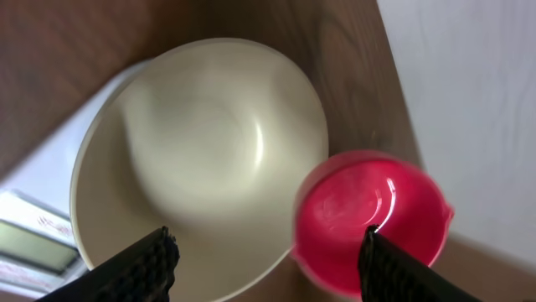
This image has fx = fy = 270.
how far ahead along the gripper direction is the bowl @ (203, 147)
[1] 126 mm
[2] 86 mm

[1] 126 mm

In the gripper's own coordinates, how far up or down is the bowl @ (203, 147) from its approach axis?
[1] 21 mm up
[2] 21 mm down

[2] 21 mm down

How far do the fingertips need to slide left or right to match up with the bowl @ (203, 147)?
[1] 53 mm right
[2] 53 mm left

[2] 53 mm left

